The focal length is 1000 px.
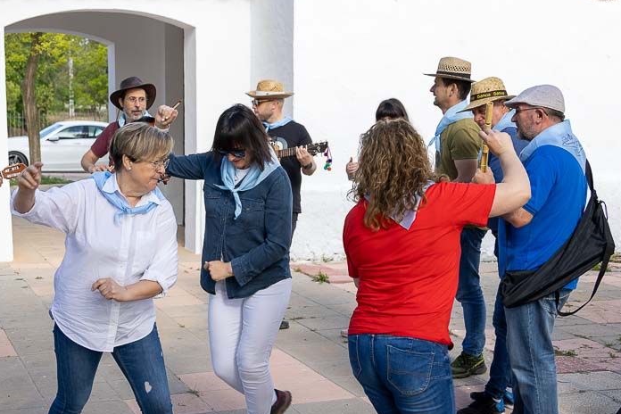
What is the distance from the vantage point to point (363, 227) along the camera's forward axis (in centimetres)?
355

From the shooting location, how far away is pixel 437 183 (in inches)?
141

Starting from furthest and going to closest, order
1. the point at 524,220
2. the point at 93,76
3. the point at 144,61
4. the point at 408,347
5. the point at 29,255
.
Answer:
the point at 93,76, the point at 144,61, the point at 29,255, the point at 524,220, the point at 408,347

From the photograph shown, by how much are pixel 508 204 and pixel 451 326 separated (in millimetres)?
4336

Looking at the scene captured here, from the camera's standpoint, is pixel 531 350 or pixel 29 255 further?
pixel 29 255

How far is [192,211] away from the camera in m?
11.2

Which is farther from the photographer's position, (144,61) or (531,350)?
(144,61)

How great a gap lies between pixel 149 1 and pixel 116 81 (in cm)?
367

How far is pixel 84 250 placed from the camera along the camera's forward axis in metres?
3.86

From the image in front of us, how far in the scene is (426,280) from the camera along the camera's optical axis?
3514mm

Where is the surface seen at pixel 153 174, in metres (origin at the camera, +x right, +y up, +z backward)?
(-0.61, 0.13, -3.86)

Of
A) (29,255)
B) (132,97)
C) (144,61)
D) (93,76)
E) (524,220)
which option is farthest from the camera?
(93,76)

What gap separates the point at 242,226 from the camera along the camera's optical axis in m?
4.65

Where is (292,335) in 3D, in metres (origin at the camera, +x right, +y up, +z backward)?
(-0.14, -0.96, -7.41)

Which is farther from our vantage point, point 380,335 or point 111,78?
point 111,78

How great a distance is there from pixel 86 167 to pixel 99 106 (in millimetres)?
38439

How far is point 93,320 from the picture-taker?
3.89 meters

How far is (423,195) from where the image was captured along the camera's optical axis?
3496 millimetres

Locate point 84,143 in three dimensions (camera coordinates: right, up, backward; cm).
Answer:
(-540, 153, -2353)

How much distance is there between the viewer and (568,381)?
249 inches

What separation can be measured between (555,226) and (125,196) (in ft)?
6.62

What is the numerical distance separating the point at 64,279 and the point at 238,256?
956mm

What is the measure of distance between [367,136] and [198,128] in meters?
7.39
